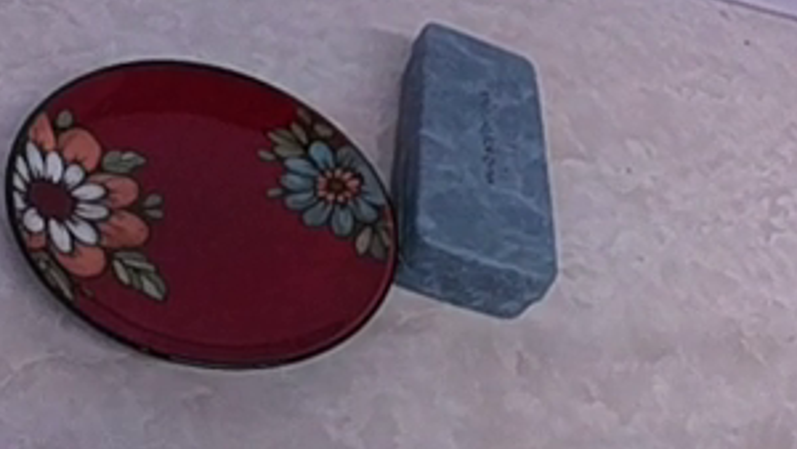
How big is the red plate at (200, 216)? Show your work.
Real span ≈ 15.8 cm
Edge pixels: (11, 152), (391, 279)
Span in the image = √((391 − 11)² + (279 − 152)²) = 401 px
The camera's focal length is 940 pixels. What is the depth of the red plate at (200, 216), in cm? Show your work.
Distance = focal length × real span ÷ span in the image = 940 × 15.8 ÷ 401 = 37.0 cm
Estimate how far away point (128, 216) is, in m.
0.357
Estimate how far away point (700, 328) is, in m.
0.453
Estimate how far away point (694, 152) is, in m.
0.569
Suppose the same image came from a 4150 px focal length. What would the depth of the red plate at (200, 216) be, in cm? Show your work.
Distance = focal length × real span ÷ span in the image = 4150 × 15.8 ÷ 401 = 163.5 cm
